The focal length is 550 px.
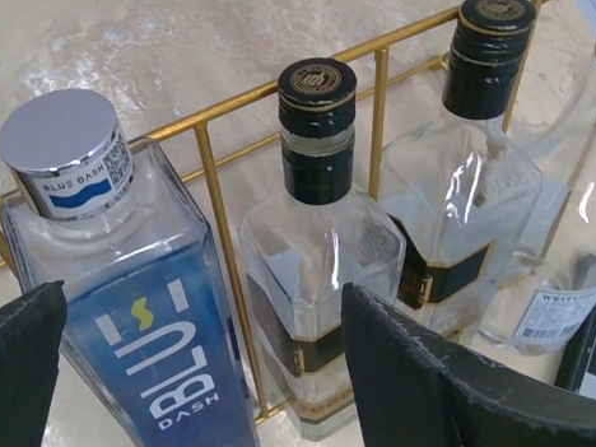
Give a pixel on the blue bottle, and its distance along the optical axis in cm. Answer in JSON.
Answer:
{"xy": [173, 375], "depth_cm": 21.4}

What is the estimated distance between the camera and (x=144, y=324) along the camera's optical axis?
17.9cm

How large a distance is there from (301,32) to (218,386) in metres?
0.30

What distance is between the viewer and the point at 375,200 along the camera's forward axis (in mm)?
289

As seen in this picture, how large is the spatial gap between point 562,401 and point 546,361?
46.2cm

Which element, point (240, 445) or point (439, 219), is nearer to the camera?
point (439, 219)

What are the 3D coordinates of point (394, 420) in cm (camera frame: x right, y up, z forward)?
(1.8, -3.8, 10.8)

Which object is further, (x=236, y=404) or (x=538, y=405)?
(x=236, y=404)

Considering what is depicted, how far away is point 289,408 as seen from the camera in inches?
15.35

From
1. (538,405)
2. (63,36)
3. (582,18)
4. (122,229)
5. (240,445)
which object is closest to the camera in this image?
(538,405)

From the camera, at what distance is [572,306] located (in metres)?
0.37

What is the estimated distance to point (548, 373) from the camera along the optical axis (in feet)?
1.63

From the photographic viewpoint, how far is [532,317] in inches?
15.09

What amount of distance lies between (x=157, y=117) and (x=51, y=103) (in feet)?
0.85

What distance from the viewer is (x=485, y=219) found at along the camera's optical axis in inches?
11.06

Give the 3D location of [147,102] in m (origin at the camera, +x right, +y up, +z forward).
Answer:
(-0.114, 0.091, 0.397)

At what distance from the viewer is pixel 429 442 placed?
0.297 ft

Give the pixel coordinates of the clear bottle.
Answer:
(594, 190)

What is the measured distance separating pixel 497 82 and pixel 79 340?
7.65 inches
